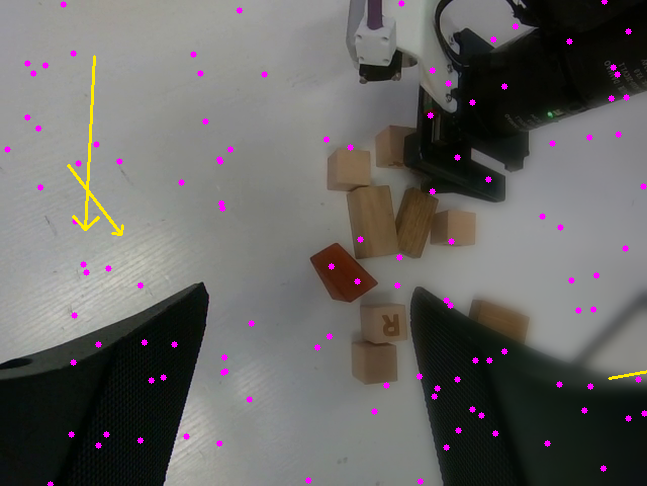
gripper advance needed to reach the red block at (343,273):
11 centimetres.
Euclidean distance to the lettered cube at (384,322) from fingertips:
19 centimetres.
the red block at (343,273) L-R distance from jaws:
Right 2 centimetres.
